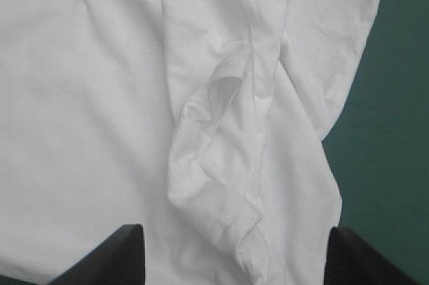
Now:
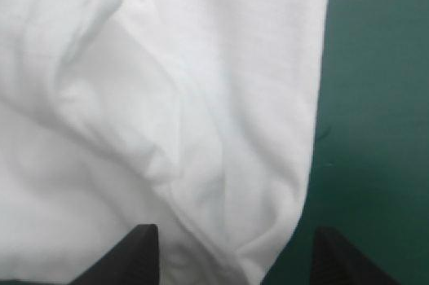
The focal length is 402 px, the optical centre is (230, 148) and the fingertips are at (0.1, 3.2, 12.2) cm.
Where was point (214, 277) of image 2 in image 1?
out of view
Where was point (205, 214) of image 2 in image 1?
out of view
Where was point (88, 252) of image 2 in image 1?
out of view
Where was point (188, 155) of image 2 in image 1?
[271, 280]
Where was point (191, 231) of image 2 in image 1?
out of view
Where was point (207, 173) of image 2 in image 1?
out of view
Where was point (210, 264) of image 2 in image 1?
out of view
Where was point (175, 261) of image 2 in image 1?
out of view
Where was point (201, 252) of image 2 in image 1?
out of view
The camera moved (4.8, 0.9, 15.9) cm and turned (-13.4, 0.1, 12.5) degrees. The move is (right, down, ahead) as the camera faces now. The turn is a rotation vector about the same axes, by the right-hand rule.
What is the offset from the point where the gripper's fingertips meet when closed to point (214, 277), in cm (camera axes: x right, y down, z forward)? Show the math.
Same point in image 1: out of view, so can't triangulate
Estimated depth ≈ 14.1 cm
Right of the camera = (x - centre x) * depth / focal length = (214 - 230) * 14.1 / 402 = -0.6 cm
Down from the camera = (y - centre y) * depth / focal length = (277 - 148) * 14.1 / 402 = 4.5 cm
From the fingertips = (right, down, depth) - fingertips = (-0.6, 4.5, 14.1) - (0.1, 3.2, 12.2) = (-0.7, 1.3, 1.9) cm
Would the fingertips close on that exact spot? no
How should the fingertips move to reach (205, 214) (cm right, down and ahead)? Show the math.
Same point in image 1: out of view, so can't triangulate
Estimated depth ≈ 13.2 cm
Right of the camera = (x - centre x) * depth / focal length = (205 - 230) * 13.2 / 402 = -0.8 cm
Down from the camera = (y - centre y) * depth / focal length = (214 - 148) * 13.2 / 402 = 2.2 cm
From the fingertips = (right, down, depth) - fingertips = (-0.8, 2.2, 13.2) - (0.1, 3.2, 12.2) = (-0.9, -1.0, 1.0) cm
Would the fingertips close on that exact spot? maybe
